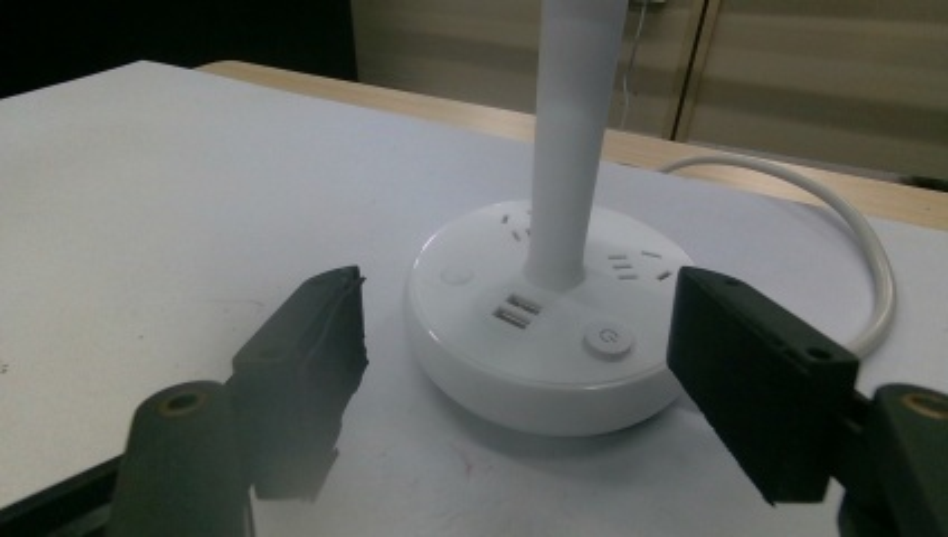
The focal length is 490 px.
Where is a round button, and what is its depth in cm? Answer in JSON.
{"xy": [607, 336], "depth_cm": 15.9}
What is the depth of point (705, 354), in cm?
8.8
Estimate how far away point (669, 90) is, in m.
1.294
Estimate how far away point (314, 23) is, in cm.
117.3
